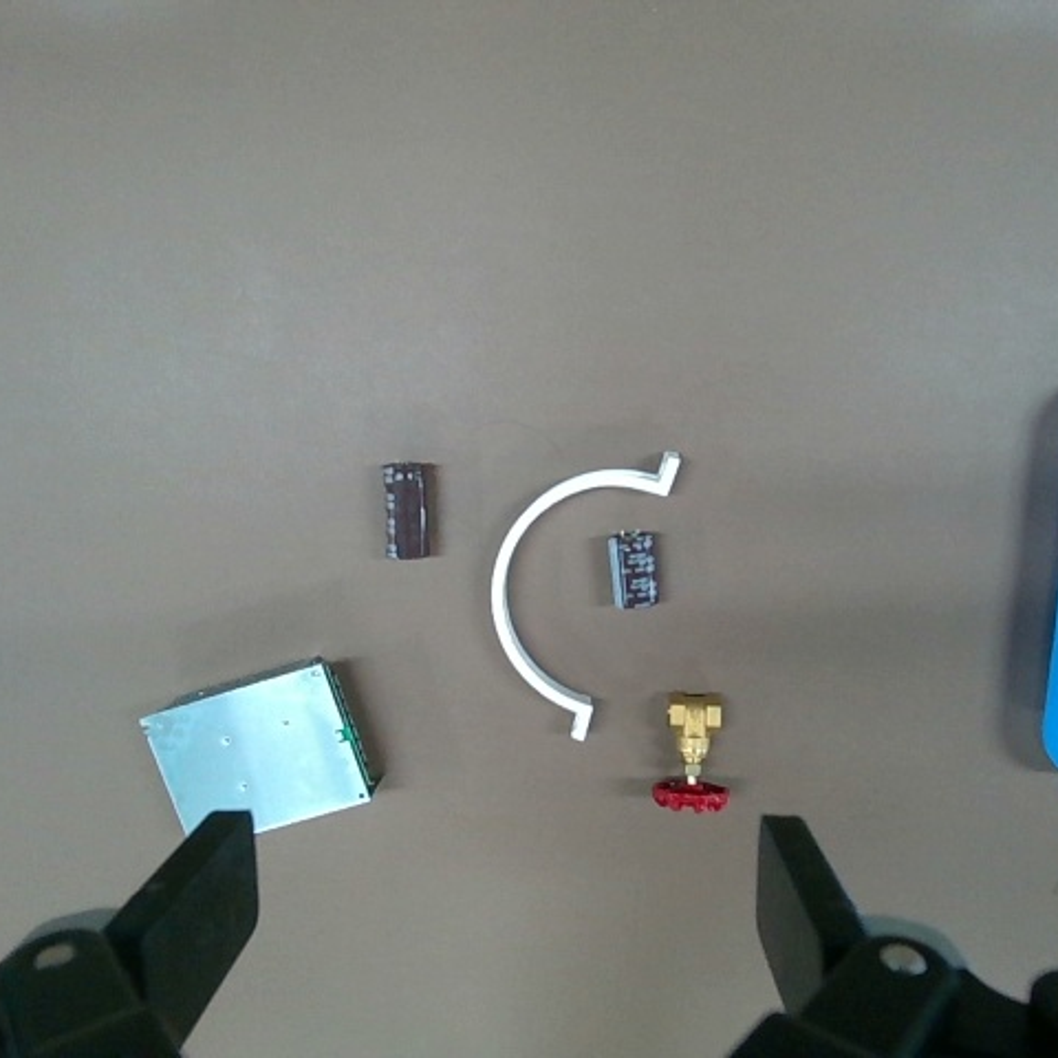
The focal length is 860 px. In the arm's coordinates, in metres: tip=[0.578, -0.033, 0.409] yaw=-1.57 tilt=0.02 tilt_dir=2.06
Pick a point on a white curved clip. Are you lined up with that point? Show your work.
White curved clip: pixel (657, 483)
Spot straight below the gripper: (558, 569)
Offset right in the picture ~ 0.064 m
Offset up in the picture ~ 0.057 m
Picture right, in the arm's axes = (cos(yaw), sin(yaw)) = (cos(-1.57), sin(-1.57)) = (0.001, -1.000)
Picture up, in the arm's axes = (-sin(yaw), cos(yaw)) = (1.000, 0.001)
Move = offset right * picture right + offset up * picture up = 0.064 * (0.001, -1.000) + 0.057 * (1.000, 0.001) = (0.057, -0.064) m
Goal = tip + move = (0.578, -0.033) + (0.057, -0.064) = (0.635, -0.097) m
Length of the move = sqrt(0.057**2 + (-0.064)**2) = 0.086 m
Lined up (within 0.02 m)? 0.086 >= 0.02, so no
